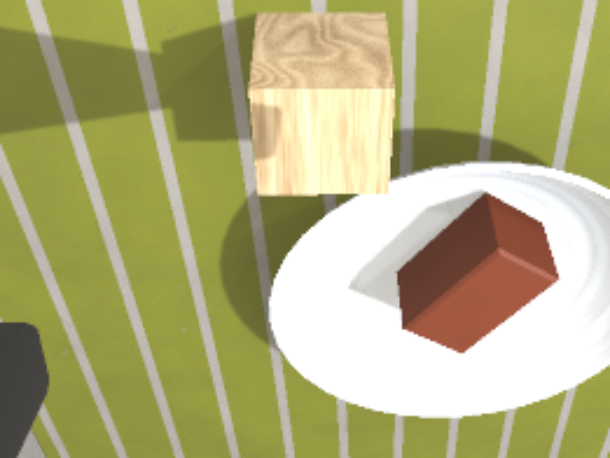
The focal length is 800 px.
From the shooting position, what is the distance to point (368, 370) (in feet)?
1.106

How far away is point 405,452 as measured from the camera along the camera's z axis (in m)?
0.420

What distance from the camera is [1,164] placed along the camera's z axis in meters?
0.280

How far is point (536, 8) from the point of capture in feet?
0.757
